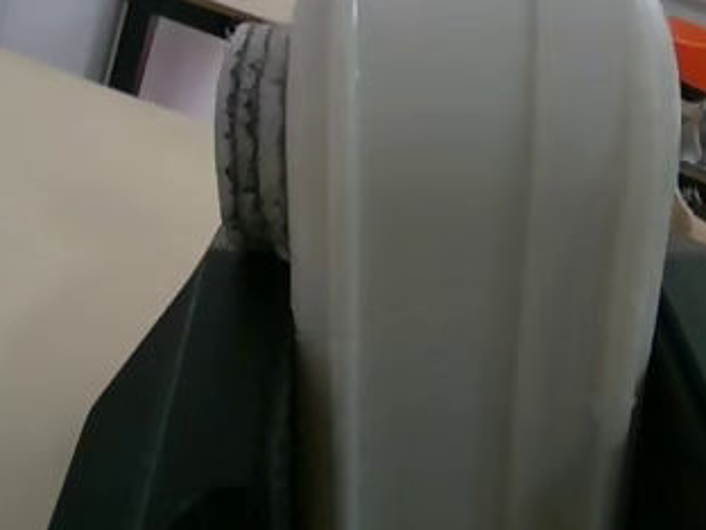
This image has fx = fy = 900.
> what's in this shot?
A close-up of a large, smooth white object between dark gripper-like parts, with a ridged grey-white piece beside it, a pale beige surface on the left and a bit of orange at the upper right.
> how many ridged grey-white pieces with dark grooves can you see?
Just one
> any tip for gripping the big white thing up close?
Grip its sides, gently in case it slips
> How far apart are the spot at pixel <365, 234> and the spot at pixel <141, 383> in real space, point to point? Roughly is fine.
0.02m
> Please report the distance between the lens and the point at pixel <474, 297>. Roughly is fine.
0.06m
